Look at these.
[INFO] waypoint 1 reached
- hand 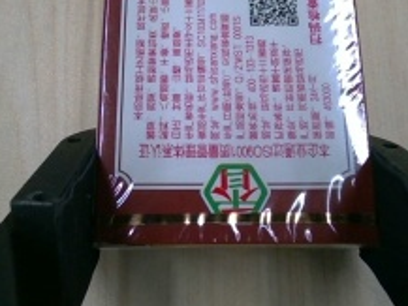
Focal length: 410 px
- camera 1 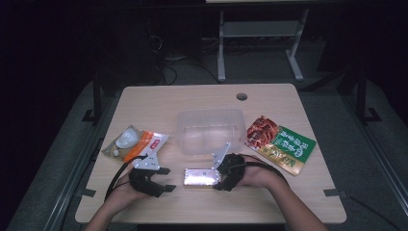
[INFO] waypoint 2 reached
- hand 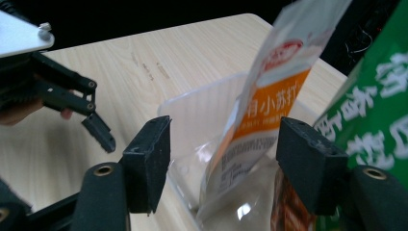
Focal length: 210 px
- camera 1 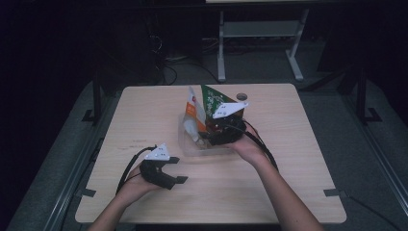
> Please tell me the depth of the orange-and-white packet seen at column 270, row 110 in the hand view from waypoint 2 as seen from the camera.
Approximately 148 mm.
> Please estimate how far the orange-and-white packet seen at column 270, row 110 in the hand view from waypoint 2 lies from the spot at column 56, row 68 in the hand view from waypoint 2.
I get 184 mm.
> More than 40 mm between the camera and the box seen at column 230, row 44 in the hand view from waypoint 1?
Yes.
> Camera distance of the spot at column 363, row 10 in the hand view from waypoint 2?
I'd say 1037 mm.
